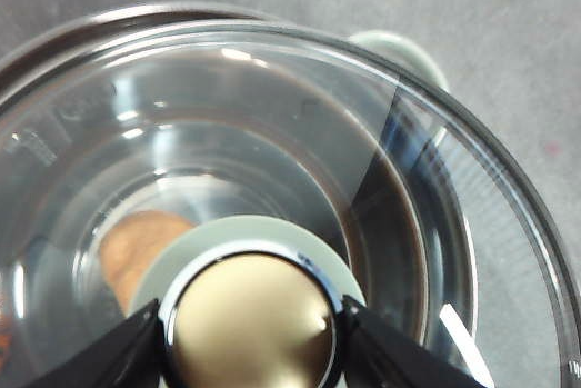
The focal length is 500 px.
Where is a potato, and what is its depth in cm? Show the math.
Location: (138, 252)
Edge pixels: (108, 284), (163, 212)
Span in the image = √((163 − 108)² + (284 − 212)²) = 91 px
Real span ≈ 4.6 cm
Depth = focal length × real span / span in the image = 500 × 4.6 / 91 = 25.3 cm
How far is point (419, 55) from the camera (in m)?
0.263
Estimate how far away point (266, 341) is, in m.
0.112
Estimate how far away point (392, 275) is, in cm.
24.9
